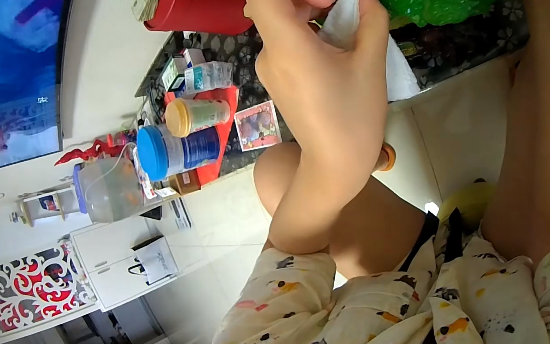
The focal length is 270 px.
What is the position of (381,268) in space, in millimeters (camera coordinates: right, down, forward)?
(168, 159, 394)

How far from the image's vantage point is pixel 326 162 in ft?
0.538

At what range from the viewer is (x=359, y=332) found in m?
0.222

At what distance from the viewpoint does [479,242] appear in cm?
32.5

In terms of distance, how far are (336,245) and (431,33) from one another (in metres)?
0.328

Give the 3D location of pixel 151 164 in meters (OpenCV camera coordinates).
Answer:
(-0.278, -0.013, 0.565)

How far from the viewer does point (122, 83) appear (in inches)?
31.74

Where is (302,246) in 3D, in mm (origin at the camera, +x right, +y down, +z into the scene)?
(32, 90, 317)

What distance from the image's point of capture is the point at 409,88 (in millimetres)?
165

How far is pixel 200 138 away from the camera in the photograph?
0.608 meters

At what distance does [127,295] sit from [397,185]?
2360mm

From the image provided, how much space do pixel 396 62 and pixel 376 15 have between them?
4.0cm

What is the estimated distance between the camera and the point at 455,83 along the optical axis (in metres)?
1.086

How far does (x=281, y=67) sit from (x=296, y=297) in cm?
23.8

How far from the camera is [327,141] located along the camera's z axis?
149 millimetres

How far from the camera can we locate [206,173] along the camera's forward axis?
77.7 centimetres
